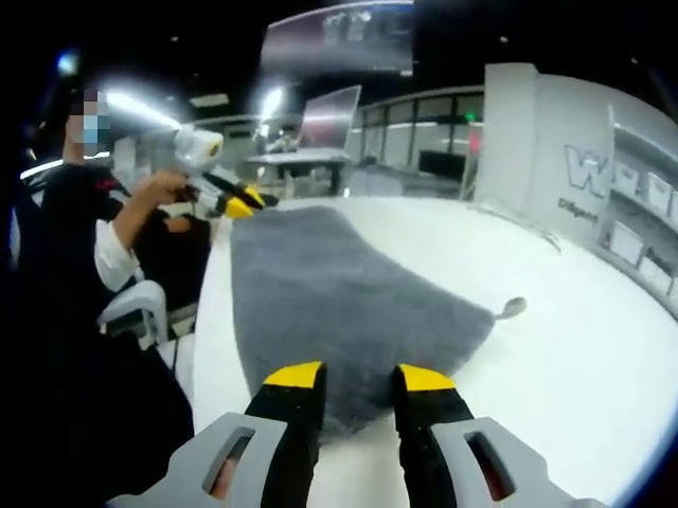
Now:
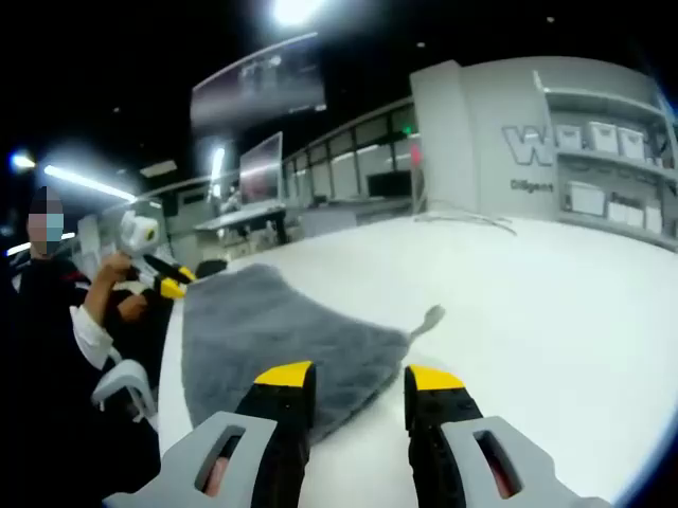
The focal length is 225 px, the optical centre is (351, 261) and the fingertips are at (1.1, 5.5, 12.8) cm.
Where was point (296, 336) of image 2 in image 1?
[378, 289]
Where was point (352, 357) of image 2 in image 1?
[443, 323]
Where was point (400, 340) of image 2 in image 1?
[489, 319]
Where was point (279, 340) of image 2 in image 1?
[360, 290]
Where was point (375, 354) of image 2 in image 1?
[466, 326]
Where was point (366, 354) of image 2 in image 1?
[457, 323]
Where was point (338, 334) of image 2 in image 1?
[426, 298]
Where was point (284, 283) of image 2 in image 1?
[356, 232]
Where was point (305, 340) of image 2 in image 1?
[390, 296]
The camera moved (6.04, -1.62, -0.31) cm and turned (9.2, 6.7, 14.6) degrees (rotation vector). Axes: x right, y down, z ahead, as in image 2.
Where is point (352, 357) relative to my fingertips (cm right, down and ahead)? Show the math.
Same point in image 1: (443, 323)
Lens distortion: too large to triangulate
Depth ~ 15.0 cm
Right of the camera ~ 0.1 cm
Down from the camera ~ 6.8 cm
Offset = (right, down, depth) - fingertips = (0.1, 6.8, 15.0) - (1.1, 5.5, 12.8) = (-1.0, 1.3, 2.2) cm
If I closed now, would that point be between the fingertips? no
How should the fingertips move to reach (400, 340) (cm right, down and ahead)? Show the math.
Same point in image 1: (489, 319)
Lens distortion: too large to triangulate
Depth ~ 15.5 cm
Right of the camera ~ 3.6 cm
Down from the camera ~ 5.7 cm
Offset = (right, down, depth) - fingertips = (3.6, 5.7, 15.5) - (1.1, 5.5, 12.8) = (2.5, 0.2, 2.7) cm
If I closed now, would that point be between the fingertips? no
